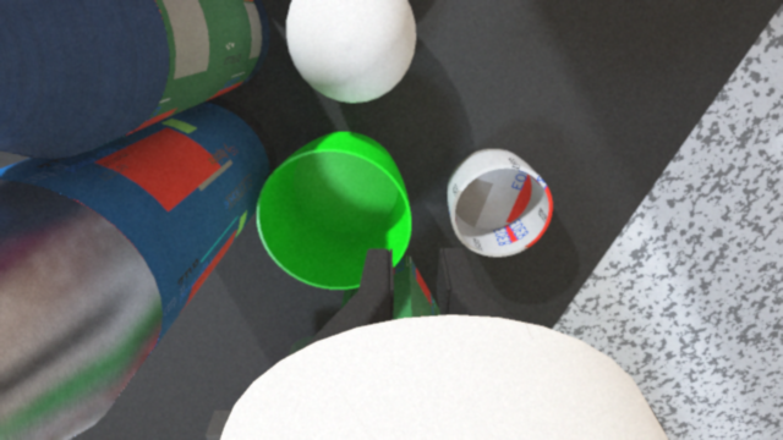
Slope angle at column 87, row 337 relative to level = 64 deg
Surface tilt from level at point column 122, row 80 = 64 deg
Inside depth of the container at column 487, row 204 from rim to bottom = 0.028 m
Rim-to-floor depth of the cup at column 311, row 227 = 0.051 m
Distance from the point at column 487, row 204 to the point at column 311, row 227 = 0.102 m
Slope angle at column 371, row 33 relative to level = 23 deg
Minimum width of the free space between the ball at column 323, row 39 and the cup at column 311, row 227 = 0.017 m
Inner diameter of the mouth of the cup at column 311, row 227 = 0.069 m
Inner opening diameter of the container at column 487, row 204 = 0.047 m
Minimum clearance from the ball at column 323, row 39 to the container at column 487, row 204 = 0.057 m
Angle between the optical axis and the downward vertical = 25 deg
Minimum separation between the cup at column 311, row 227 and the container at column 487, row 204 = 0.022 m
